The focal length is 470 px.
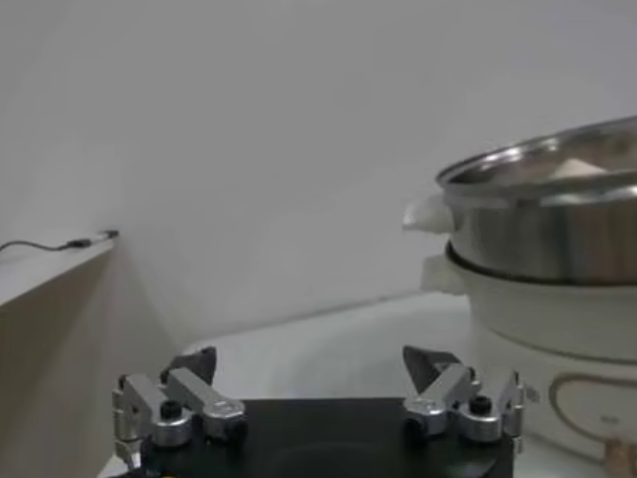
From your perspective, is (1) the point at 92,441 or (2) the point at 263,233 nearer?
(2) the point at 263,233

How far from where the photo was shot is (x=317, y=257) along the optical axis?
2.543ft

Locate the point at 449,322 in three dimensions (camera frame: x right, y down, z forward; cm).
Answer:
(17.7, 11.5, 65.2)

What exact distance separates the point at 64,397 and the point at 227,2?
76.6 centimetres

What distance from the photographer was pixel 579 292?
1.025ft

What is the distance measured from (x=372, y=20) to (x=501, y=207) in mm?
460

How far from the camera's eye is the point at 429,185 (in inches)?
29.18

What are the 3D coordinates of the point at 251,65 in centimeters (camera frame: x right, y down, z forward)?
(-10.2, -26.3, 71.1)

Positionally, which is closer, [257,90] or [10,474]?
[257,90]

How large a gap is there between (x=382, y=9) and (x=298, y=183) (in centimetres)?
28.0

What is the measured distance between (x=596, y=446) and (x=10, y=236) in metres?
0.881

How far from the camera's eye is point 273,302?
0.796 m

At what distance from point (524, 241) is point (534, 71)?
0.466m

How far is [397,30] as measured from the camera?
693 millimetres

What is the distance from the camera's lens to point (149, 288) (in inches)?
31.49

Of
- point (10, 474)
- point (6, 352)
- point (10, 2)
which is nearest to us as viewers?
point (10, 2)

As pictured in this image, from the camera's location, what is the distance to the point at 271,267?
782mm

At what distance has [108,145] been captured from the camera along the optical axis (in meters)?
0.746

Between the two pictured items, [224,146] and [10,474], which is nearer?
[224,146]

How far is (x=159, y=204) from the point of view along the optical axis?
0.765 m

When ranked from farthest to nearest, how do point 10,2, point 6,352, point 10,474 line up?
point 10,474 > point 6,352 > point 10,2

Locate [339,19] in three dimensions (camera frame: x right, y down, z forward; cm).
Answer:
(3.0, -32.1, 69.3)

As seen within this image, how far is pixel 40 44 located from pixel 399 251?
66.3 cm
